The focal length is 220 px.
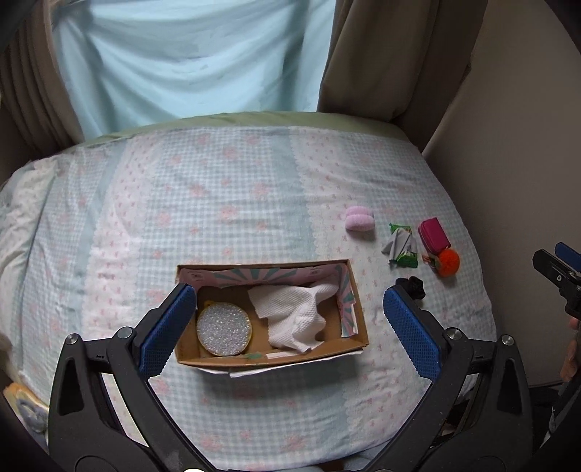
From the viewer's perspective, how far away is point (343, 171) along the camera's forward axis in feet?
2.112

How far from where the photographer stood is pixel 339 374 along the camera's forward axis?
0.368 m

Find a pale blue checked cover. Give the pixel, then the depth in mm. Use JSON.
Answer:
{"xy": [224, 203], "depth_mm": 543}

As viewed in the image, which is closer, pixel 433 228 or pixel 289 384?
pixel 289 384

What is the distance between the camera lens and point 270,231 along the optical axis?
0.522 meters

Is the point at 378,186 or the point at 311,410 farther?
the point at 378,186

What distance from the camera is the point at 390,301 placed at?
102 millimetres

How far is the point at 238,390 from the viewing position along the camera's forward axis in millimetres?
332

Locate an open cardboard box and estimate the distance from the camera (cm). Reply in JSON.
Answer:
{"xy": [357, 316], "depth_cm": 35.5}

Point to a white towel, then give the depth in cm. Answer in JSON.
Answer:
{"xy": [296, 314], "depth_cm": 36.7}

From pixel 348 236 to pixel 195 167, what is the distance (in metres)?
0.462

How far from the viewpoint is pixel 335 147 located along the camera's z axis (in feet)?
2.276

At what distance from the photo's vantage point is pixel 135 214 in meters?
0.496

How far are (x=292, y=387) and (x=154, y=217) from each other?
20.05 inches

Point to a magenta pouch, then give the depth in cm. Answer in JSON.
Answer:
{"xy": [433, 234], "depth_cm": 52.7}

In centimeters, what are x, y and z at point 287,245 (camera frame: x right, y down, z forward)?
(-0.7, 5.0, 51.1)

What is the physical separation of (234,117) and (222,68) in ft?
0.939

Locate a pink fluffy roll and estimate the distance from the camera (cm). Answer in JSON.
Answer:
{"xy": [358, 222], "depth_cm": 51.5}

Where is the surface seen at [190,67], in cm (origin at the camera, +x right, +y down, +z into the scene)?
(-42.1, -65.4, 70.3)

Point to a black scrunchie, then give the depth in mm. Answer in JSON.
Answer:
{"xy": [411, 285], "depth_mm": 447}

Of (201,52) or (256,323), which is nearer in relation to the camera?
(256,323)

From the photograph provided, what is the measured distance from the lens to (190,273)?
14.74 inches

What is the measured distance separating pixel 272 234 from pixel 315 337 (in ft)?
0.826
